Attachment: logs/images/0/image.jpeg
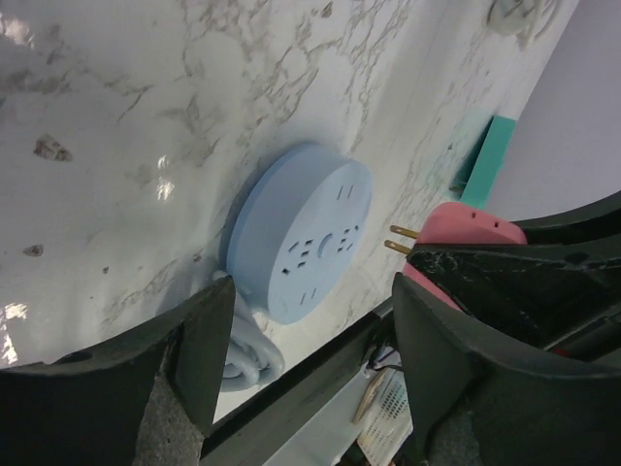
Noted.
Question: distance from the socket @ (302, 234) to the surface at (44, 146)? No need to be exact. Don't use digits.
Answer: eleven centimetres

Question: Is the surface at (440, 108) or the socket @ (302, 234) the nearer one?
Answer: the socket @ (302, 234)

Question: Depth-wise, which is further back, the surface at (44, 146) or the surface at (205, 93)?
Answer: the surface at (205, 93)

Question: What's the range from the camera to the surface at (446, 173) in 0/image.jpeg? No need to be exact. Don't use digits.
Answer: forty-seven centimetres

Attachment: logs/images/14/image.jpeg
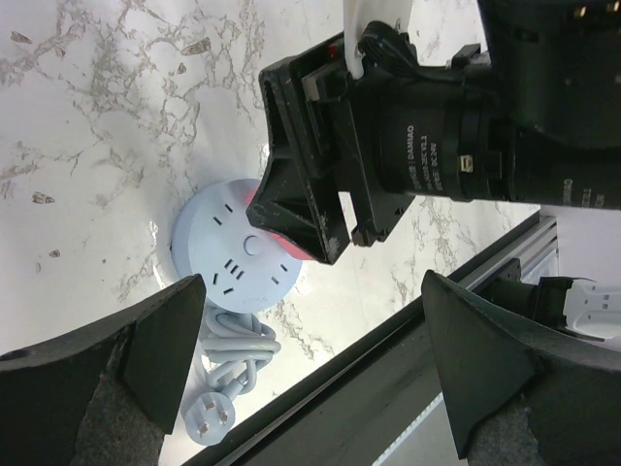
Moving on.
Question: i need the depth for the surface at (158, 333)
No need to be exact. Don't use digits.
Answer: eleven centimetres

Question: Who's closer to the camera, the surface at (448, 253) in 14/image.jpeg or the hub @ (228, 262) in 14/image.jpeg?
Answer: the hub @ (228, 262) in 14/image.jpeg

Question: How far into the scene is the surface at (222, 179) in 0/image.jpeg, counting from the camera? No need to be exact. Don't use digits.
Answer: seventeen centimetres

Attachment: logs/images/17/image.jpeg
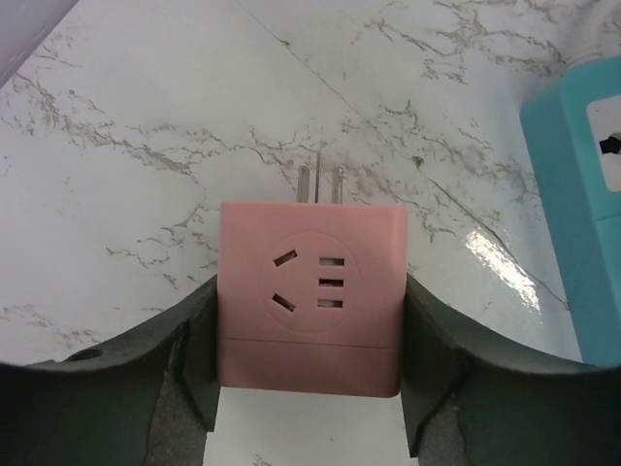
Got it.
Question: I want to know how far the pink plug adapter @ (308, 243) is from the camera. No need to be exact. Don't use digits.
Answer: twelve centimetres

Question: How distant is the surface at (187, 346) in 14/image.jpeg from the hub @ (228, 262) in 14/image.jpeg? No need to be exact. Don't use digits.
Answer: fourteen centimetres

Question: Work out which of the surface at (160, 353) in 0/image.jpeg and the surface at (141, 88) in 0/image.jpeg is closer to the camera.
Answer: the surface at (160, 353) in 0/image.jpeg

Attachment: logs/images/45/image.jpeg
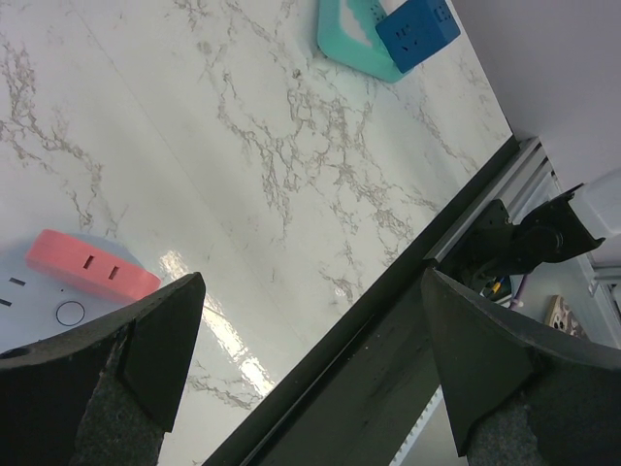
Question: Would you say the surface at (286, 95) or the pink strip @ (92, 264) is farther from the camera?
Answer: the surface at (286, 95)

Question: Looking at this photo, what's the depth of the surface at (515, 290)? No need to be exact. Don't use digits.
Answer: fifty-five centimetres

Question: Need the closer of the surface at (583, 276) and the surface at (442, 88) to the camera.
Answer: the surface at (442, 88)

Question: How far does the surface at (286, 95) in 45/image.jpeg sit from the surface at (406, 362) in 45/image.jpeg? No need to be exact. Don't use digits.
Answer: thirty-one centimetres

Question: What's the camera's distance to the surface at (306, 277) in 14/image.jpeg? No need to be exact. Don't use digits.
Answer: thirty-six centimetres

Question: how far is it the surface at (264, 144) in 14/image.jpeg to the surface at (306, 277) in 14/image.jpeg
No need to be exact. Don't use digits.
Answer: thirteen centimetres

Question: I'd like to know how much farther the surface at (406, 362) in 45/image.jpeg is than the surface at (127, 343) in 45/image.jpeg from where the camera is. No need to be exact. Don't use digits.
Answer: thirty-three centimetres

